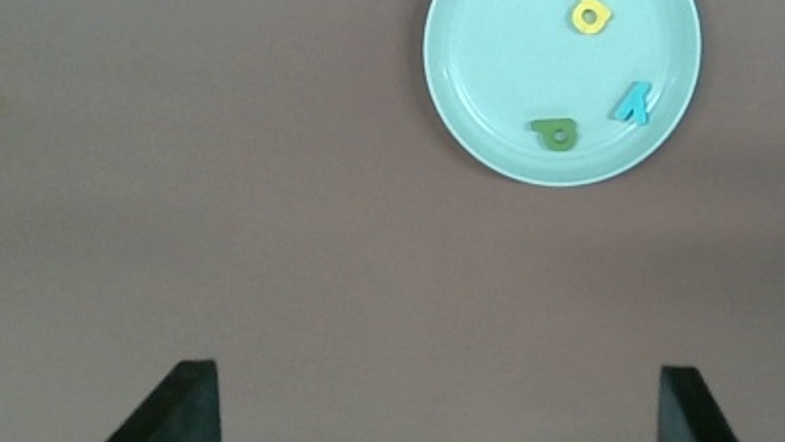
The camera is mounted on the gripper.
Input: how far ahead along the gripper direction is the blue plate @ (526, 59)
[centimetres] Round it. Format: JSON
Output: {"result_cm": 40}
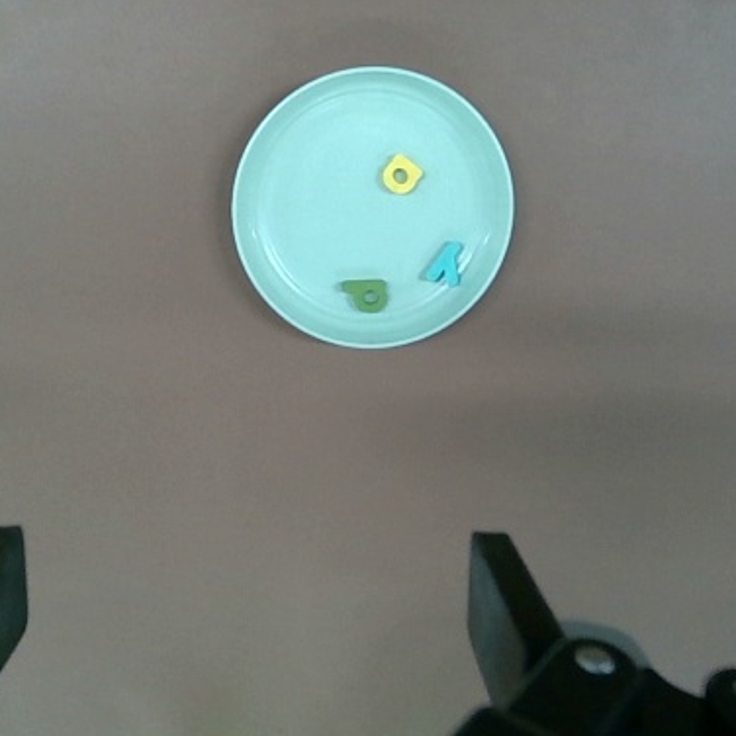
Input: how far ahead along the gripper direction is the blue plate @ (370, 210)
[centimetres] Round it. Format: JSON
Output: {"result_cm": 40}
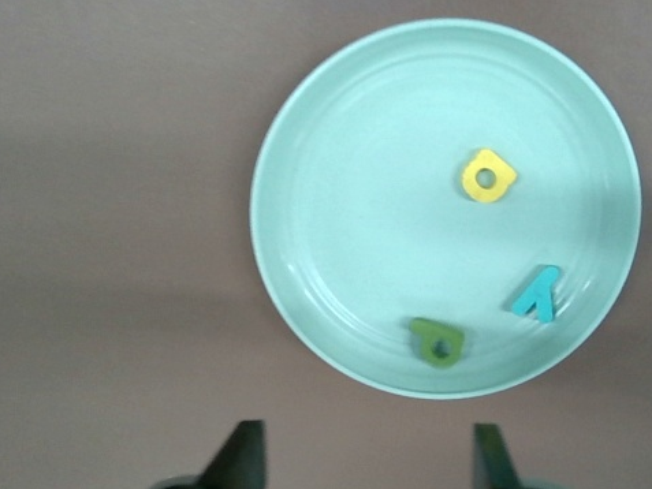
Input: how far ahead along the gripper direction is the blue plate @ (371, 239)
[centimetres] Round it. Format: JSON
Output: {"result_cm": 14}
